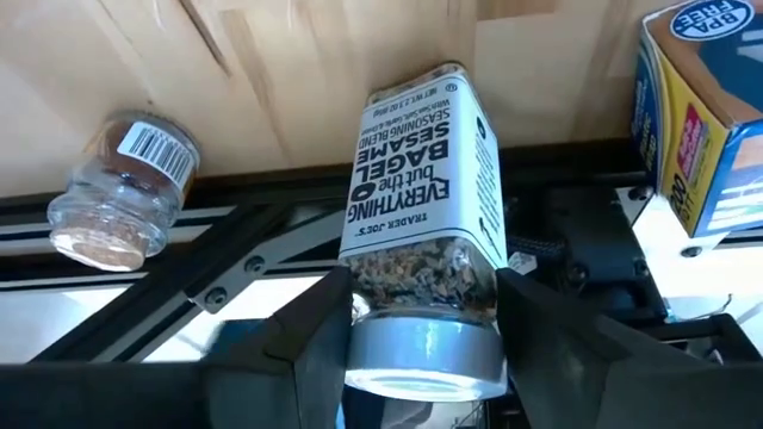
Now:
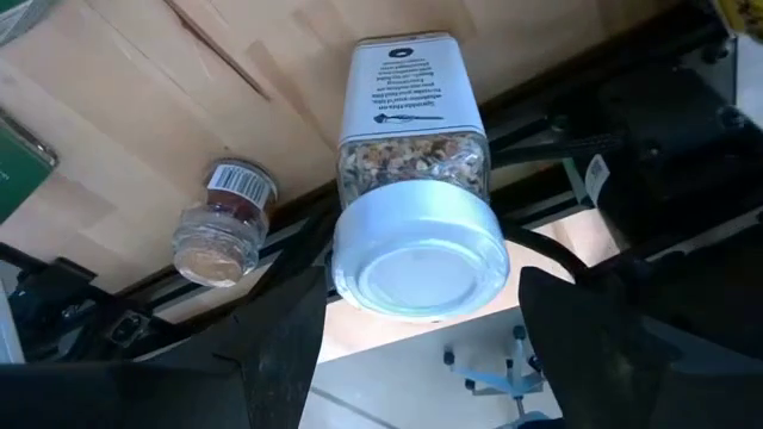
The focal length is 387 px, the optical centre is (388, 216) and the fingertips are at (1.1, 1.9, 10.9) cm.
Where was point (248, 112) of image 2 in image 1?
[197, 78]
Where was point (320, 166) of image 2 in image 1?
[262, 156]
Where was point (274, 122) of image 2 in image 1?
[226, 99]
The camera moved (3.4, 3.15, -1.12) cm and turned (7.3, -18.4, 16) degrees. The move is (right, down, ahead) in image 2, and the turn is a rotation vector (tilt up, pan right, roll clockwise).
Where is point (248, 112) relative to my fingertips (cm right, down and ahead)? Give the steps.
Same point in image 1: (197, 78)
Lens distortion: small
With the camera's turn undone = (197, 78) rotated by (-7.3, 18.4, -16) degrees = (317, 176)
Parallax in x = 317 − 248 = 69 px
Pixels from centre = 317 − 388 = -71 px
Depth = (focal length × move right − pixels from centre × move ahead) ÷ parallax = (387 × 3.4 − (-71) × (-1.12)) ÷ 69 = (1315.8 − 79.52) ÷ 69 = 1236.28 ÷ 69 = 17.9 cm
Right of the camera = (x − centre x) × depth ÷ focal length = (248 − 388) × 17.9 ÷ 387 = -6.5 cm
Down from the camera = (y − centre y) × depth ÷ focal length = (112 − 216) × 17.9 ÷ 387 = -4.8 cm
From the fingertips = (right, down, depth) − fingertips = (-6.5, -4.8, 17.9) − (1.1, 1.9, 10.9) = (-7.6, -6.7, 7.0) cm
Between the fingers? no
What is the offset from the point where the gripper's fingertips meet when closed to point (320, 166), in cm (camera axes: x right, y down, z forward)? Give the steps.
Same point in image 1: (262, 156)
Lens distortion: small
With the camera's turn undone = (262, 156) rotated by (-7.3, 18.4, -16) degrees = (385, 225)
Parallax in x = 385 − 320 = 65 px
Pixels from centre = 385 − 388 = -3 px
Depth = (focal length × move right − pixels from centre × move ahead) ÷ parallax = (387 × 3.4 − (-3) × (-1.12)) ÷ 65 = (1315.8 − 3.36) ÷ 65 = 1312.44 ÷ 65 = 20.2 cm
Right of the camera = (x − centre x) × depth ÷ focal length = (320 − 388) × 20.2 ÷ 387 = -3.5 cm
Down from the camera = (y − centre y) × depth ÷ focal length = (166 − 216) × 20.2 ÷ 387 = -2.6 cm
From the fingertips = (right, down, depth) − fingertips = (-3.5, -2.6, 20.2) − (1.1, 1.9, 10.9) = (-4.6, -4.5, 9.3) cm
Between the fingers? no
